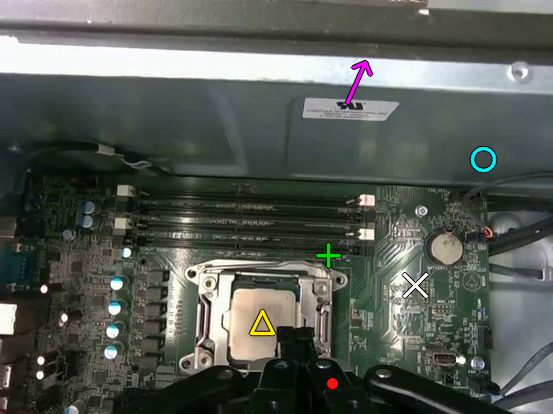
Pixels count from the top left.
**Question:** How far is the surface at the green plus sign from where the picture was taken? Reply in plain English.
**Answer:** Relative to the camera, the surface at the green plus sign sits at a depth of 22 centimeters.

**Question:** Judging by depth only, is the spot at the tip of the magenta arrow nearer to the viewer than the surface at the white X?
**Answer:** Yes

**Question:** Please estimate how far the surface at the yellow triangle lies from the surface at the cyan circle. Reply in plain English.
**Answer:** The estimated distance from the surface at the cyan circle to the surface at the yellow triangle is 15 centimeters.

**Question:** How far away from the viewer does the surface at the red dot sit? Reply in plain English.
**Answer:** The surface at the red dot appears at a camera distance of 10 centimeters.

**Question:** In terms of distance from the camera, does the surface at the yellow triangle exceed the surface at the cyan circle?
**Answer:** Yes

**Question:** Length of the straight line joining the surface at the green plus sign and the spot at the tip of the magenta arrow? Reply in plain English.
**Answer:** The straight-line distance between the surface at the green plus sign and the spot at the tip of the magenta arrow is 16 centimeters.

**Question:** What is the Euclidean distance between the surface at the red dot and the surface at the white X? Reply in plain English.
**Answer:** The distance separating the surface at the red dot and the surface at the white X is roughly 14 centimeters.

